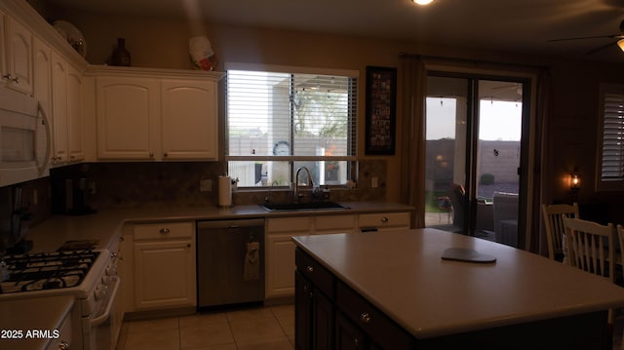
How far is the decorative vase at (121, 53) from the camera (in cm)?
376.4
